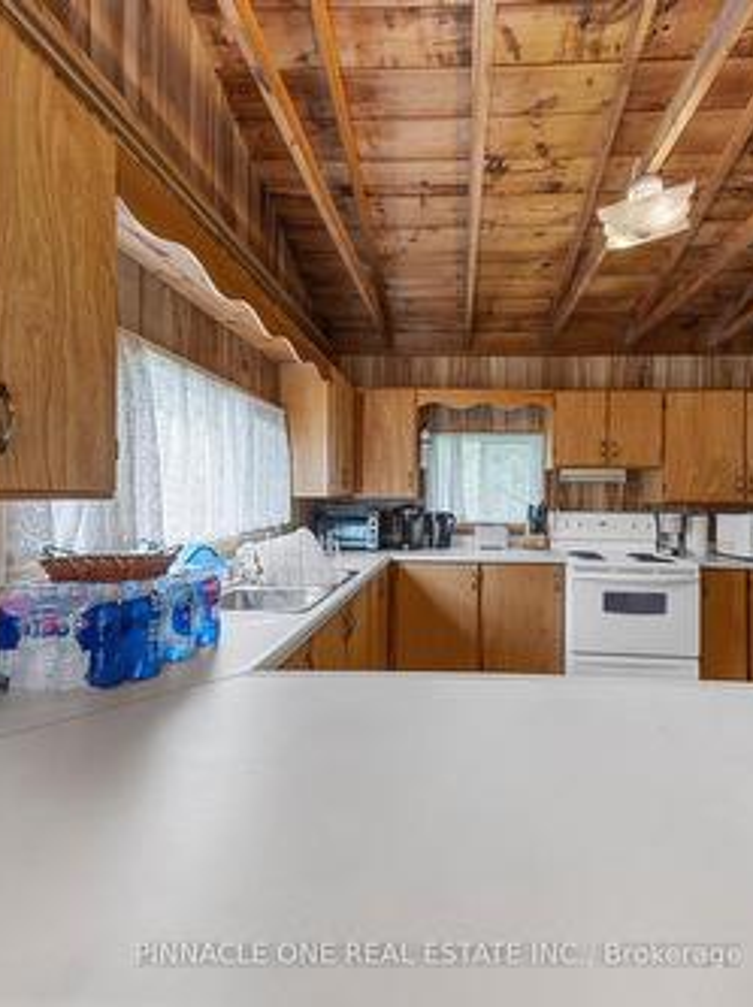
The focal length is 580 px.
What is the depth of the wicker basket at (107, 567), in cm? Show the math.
Opposite edges: (41, 568), (171, 565)
True size ≈ 29.2 cm
Size in pixels = √((171 - 41)² + (568 - 565)²) = 130 px
Depth = focal length · true size / size in pixels = 580 · 29.2 / 130 = 130.3 cm
